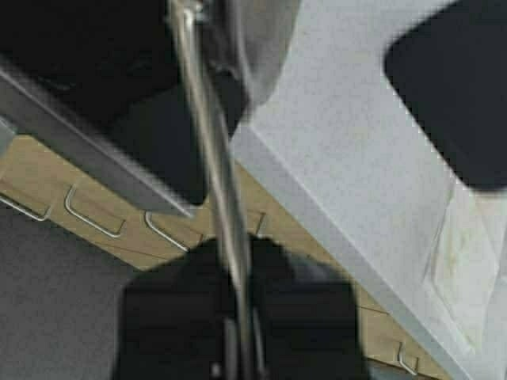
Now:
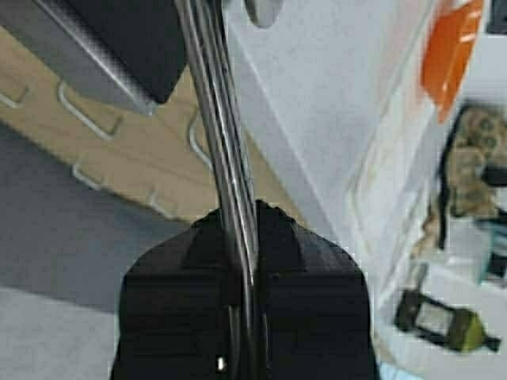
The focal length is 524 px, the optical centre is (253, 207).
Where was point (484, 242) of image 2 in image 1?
out of view
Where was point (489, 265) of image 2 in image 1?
out of view
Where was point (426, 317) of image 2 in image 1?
out of view
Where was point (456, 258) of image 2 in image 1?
out of view
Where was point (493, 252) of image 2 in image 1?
out of view
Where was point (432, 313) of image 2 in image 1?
out of view
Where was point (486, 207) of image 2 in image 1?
out of view
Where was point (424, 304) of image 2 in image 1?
out of view
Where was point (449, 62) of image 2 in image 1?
out of view
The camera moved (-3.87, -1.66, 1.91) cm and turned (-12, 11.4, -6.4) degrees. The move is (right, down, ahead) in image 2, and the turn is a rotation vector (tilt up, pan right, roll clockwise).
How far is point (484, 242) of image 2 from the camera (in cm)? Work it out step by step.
Match in image 1: out of view, so can't triangulate
Depth ≈ 148.6 cm
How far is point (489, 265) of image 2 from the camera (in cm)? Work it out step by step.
Match in image 1: out of view, so can't triangulate
Depth ≈ 147.0 cm
